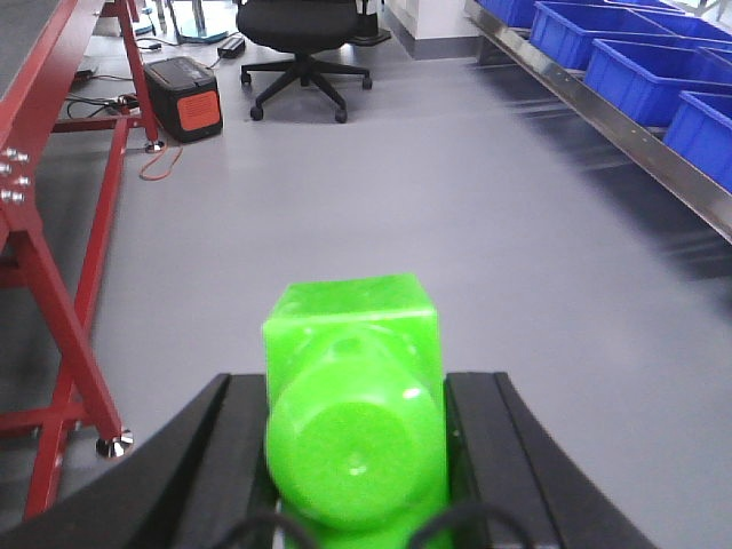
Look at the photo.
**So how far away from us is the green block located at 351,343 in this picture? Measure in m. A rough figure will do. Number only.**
0.10

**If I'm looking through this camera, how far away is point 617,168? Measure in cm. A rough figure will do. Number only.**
227

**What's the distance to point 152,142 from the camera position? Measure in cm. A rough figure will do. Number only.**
226

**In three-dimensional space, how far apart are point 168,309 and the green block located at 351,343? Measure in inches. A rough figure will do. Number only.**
64

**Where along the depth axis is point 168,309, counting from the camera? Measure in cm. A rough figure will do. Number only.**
163

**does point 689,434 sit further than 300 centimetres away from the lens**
no

